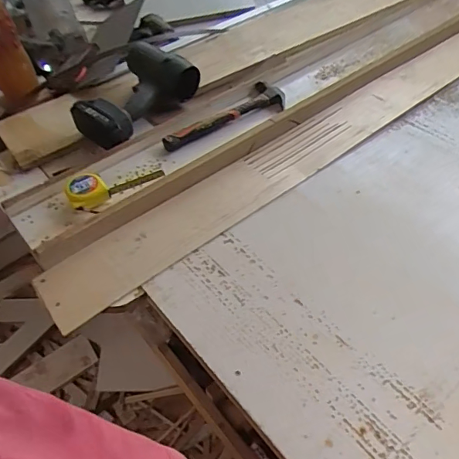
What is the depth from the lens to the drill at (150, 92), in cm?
96.0
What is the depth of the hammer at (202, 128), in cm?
93.6
